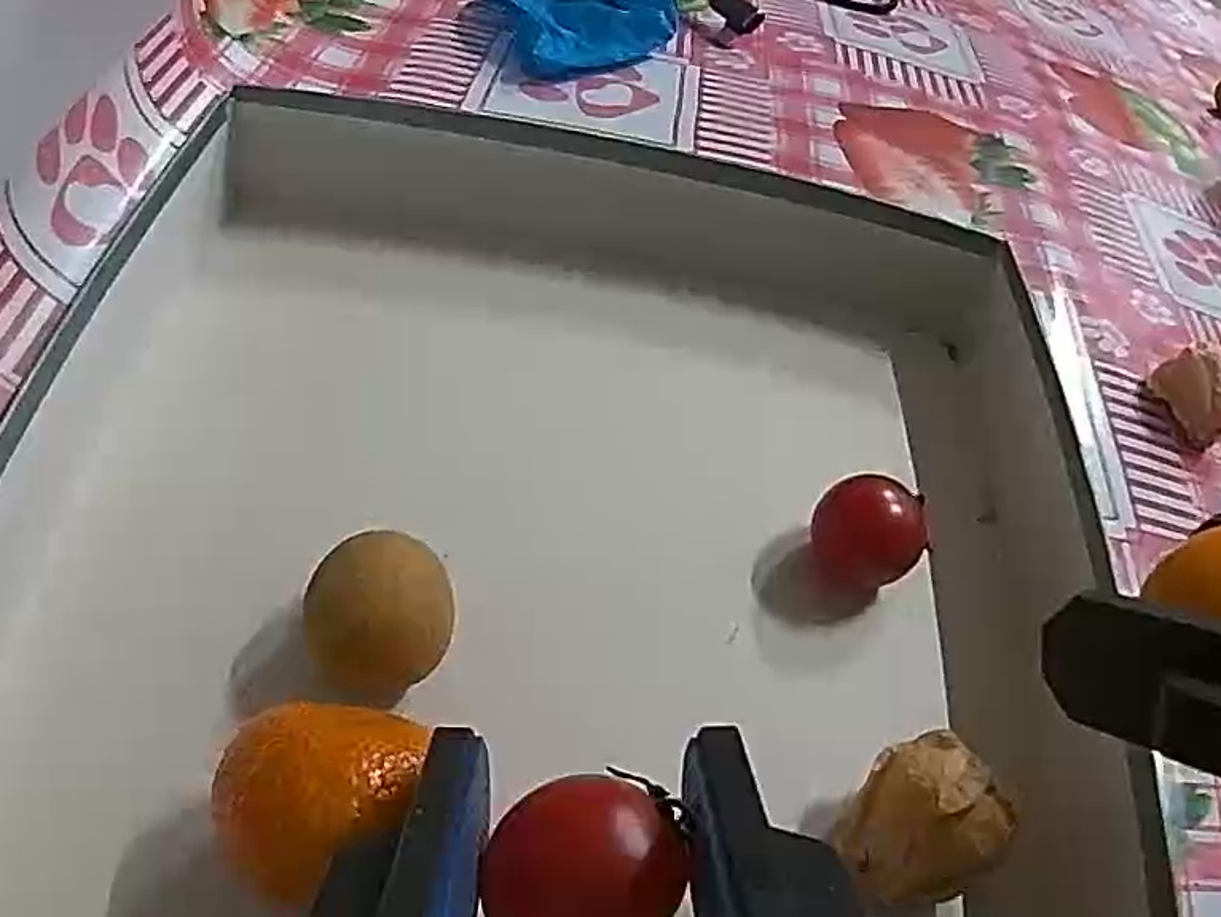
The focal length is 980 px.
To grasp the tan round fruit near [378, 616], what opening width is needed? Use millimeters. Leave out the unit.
26
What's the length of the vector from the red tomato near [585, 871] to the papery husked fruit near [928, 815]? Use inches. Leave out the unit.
2.7
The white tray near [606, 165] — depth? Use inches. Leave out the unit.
9.1
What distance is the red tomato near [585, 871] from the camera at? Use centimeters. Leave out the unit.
10.5
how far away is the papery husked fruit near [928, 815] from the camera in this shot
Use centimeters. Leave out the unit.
14.4
